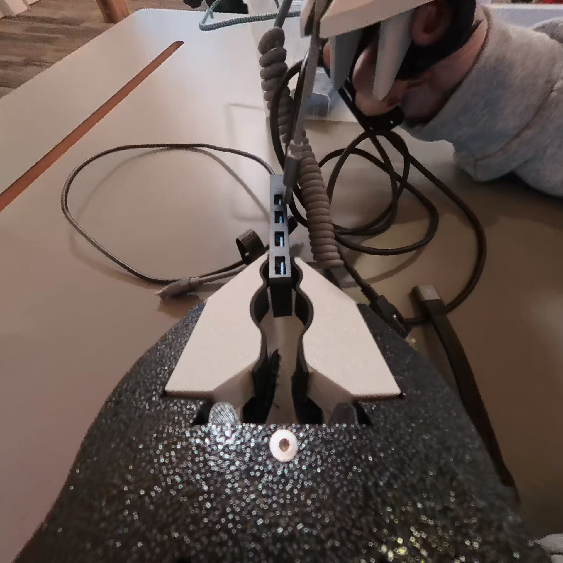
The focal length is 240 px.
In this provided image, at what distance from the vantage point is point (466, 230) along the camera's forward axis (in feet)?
0.702

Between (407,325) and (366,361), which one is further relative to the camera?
(407,325)

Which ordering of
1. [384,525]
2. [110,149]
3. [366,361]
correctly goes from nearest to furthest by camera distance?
1. [384,525]
2. [366,361]
3. [110,149]

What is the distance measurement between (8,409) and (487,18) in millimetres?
409

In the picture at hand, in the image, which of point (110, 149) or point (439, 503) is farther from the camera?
point (110, 149)

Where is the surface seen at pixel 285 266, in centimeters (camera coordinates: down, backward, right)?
(-0.7, -11.5, 0.2)

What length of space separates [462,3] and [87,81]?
1.598ft

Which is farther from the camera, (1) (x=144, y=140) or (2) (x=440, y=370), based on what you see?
(1) (x=144, y=140)

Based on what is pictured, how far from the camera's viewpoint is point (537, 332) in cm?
16.9

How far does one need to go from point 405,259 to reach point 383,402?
0.550ft

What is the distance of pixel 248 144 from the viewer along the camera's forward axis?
0.923ft

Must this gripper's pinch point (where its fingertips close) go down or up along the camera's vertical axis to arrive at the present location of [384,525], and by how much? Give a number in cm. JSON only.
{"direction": "down", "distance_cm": 5.6}

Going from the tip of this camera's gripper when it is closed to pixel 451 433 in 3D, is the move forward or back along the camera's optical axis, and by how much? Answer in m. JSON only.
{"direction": "back", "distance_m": 0.097}

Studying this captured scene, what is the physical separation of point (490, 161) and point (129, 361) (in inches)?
13.56

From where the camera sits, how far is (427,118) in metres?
0.204

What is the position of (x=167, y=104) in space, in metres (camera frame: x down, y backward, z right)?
(-0.246, -0.327, -0.157)

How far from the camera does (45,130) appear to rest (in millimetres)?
301

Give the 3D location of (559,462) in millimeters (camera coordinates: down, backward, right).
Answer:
(102, -133, 157)

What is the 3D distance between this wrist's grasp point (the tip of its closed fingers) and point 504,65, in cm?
21.1

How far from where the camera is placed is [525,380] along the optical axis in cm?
15.4

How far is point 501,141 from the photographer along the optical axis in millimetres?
203

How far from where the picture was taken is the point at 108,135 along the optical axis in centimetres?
29.4

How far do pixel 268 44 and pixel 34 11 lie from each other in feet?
15.625

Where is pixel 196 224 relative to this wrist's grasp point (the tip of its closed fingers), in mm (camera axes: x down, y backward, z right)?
(-38, -71, -81)

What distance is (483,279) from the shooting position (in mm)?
190

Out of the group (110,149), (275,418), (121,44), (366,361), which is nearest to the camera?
(366,361)

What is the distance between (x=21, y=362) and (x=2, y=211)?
6.79 inches
